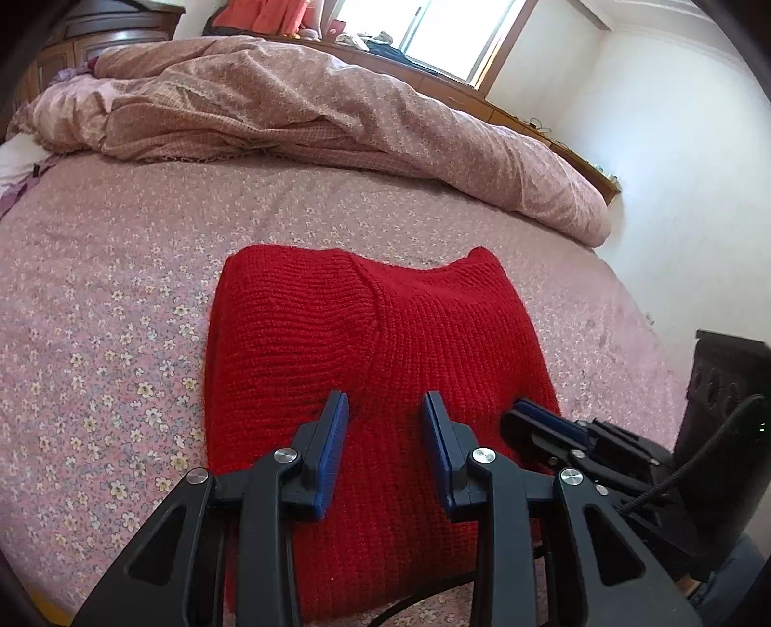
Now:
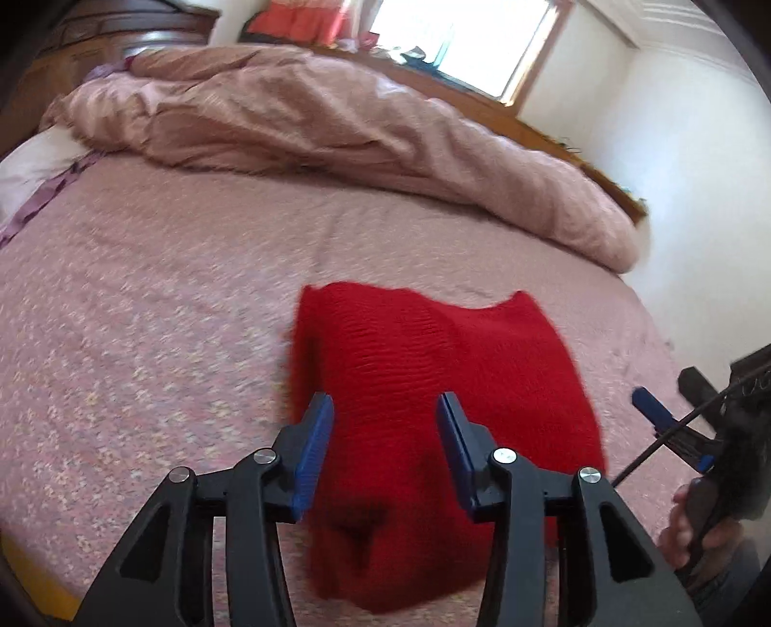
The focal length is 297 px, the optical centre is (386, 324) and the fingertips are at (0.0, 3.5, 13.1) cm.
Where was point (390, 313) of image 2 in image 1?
[305, 276]
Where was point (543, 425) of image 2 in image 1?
[493, 396]
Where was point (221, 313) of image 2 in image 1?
[154, 294]
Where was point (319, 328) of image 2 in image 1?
[224, 298]
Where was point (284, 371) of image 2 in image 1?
[205, 348]
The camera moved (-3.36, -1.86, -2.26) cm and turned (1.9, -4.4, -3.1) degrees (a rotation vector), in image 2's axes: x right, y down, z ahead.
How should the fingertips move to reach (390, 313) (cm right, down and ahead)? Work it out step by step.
Match in image 1: (305, 276)
Lens distortion: small
Corrected for the turn = (305, 276) rotated by (-1.9, 4.4, 3.1) degrees = (332, 283)
Disparity in x = 332 - 390 = -58 px
Pixels from centre = 332 - 386 = -54 px
Depth = (focal length · move right - pixels from centre · move ahead) / disparity = (297 · (-3.36) - (-54) · (-2.26)) / (-58) = (-997.92 - 122.04) / (-58) = -1119.96 / (-58) = 19.3 cm
Right of the camera = (x - centre x) · depth / focal length = (390 - 386) · 19.3 / 297 = 0.3 cm
Down from the camera = (y - centre y) · depth / focal length = (313 - 324) · 19.3 / 297 = -0.7 cm
Offset = (right, down, depth) - fingertips = (0.3, -0.7, 19.3) - (0.0, 3.5, 13.1) = (0.3, -4.2, 6.2) cm
Between the fingers? no
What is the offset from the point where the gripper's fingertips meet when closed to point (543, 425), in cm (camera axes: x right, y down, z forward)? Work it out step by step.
Match in image 1: (493, 396)
Lens distortion: too large to triangulate
Depth by eye ≈ 16.4 cm
Right of the camera ≈ 10.1 cm
Down from the camera ≈ 6.5 cm
Offset = (right, down, depth) - fingertips = (10.1, 6.5, 16.4) - (0.0, 3.5, 13.1) = (10.1, 3.0, 3.3) cm
Between the fingers? no
